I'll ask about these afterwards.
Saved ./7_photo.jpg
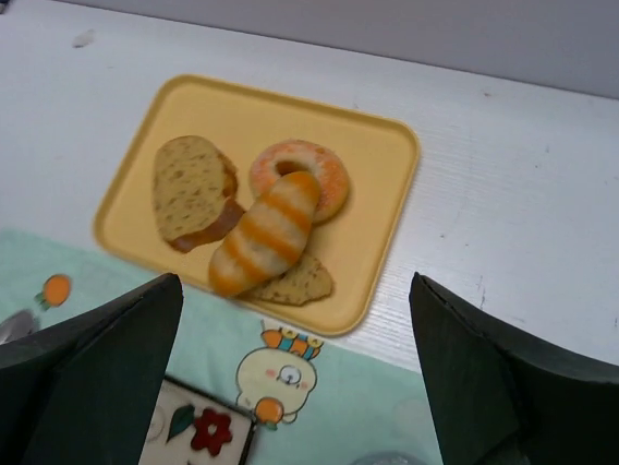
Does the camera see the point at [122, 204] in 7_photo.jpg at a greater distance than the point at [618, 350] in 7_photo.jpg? yes
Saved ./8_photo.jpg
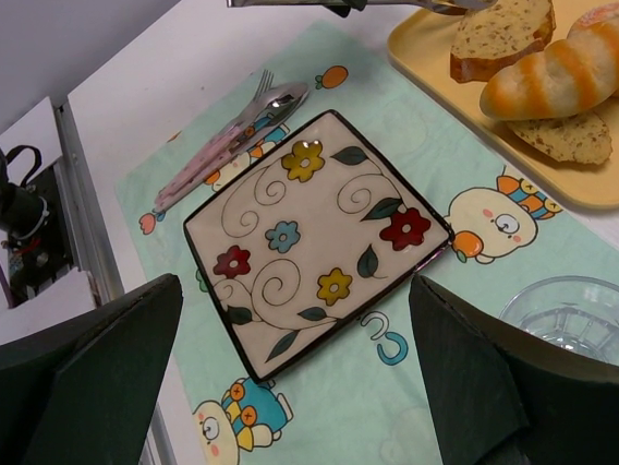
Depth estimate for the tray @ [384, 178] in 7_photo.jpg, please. ~41.7 cm
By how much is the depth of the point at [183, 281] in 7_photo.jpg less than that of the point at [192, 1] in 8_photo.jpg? 30.4 cm
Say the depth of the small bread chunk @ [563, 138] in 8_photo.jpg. ~34.0 cm
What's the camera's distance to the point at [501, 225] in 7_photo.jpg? ~38.6 cm
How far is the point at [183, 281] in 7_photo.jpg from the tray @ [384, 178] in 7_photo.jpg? ~22.1 cm
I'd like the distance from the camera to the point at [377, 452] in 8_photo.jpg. ~31.1 cm
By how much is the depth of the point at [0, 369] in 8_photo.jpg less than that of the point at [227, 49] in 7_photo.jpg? 43.9 cm
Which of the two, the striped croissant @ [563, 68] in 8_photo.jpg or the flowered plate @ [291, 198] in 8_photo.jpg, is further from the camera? the flowered plate
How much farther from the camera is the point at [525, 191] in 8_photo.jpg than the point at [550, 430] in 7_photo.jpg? 28.7 cm
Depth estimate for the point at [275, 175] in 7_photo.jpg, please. ~40.3 cm
